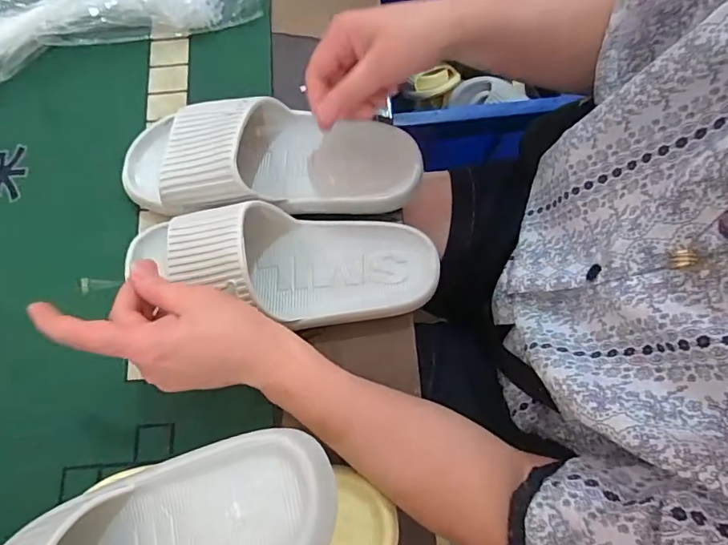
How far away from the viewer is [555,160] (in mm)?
390

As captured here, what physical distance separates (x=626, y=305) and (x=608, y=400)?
59mm

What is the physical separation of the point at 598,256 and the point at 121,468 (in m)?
0.39

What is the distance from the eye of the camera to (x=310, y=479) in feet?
0.89

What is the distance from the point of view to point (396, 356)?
0.41 meters

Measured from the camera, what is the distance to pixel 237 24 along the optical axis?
1.618 ft

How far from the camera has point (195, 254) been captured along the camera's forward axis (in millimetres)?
379

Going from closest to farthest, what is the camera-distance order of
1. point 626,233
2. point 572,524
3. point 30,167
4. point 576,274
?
point 572,524
point 626,233
point 576,274
point 30,167

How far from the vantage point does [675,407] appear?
0.811 ft

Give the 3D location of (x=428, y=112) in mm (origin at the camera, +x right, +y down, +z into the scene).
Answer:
(78, -192, 584)

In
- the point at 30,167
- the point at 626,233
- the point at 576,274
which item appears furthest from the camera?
the point at 30,167

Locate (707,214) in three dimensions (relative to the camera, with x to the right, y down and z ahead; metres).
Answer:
(0.183, -0.031, 0.258)

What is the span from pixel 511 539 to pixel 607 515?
0.08 m

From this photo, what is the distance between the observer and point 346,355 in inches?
16.10

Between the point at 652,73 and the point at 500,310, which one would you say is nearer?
the point at 652,73

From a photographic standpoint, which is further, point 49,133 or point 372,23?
point 49,133

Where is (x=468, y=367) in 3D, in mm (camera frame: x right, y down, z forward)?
(118, 107, 547)

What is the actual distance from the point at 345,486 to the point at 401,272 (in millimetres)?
171

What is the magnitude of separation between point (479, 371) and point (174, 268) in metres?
0.34

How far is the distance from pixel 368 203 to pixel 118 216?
0.865 feet

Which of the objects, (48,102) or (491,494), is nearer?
(491,494)

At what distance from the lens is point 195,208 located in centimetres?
41.5

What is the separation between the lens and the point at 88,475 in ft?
1.27
